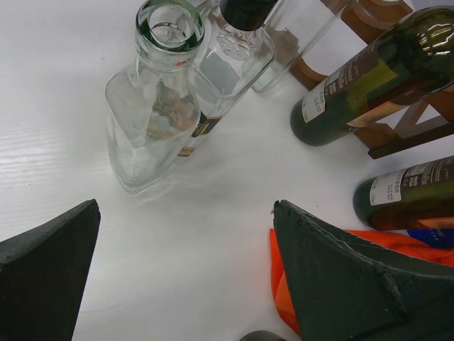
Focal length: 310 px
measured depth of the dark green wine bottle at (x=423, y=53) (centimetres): 25.6
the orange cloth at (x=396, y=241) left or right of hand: right
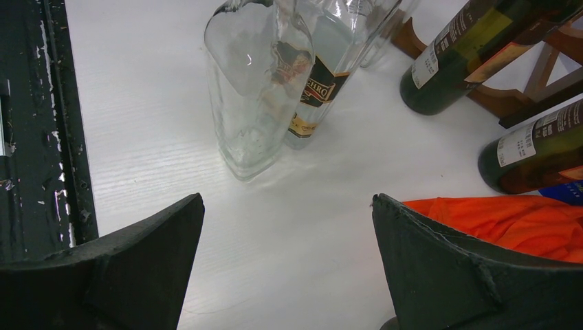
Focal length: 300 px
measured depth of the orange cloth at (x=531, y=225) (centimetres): 32.5
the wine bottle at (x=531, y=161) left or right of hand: right
